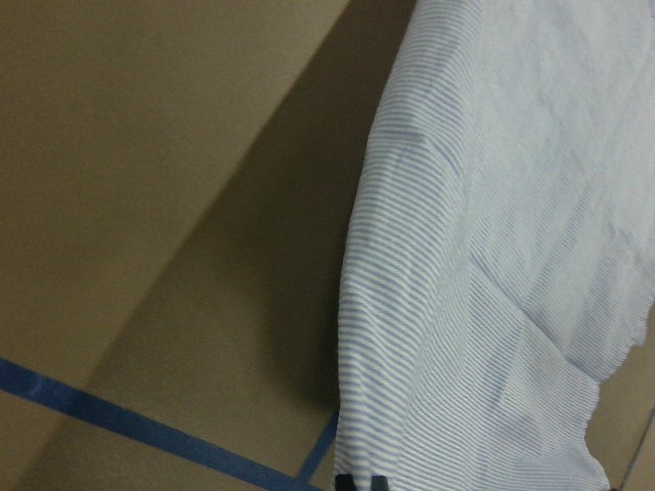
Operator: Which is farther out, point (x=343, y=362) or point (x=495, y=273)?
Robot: Point (x=495, y=273).
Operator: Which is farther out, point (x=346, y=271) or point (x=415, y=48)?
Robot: Point (x=415, y=48).
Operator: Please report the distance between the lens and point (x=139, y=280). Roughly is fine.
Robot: 17 cm.
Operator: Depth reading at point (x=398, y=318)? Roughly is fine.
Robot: 17 cm.
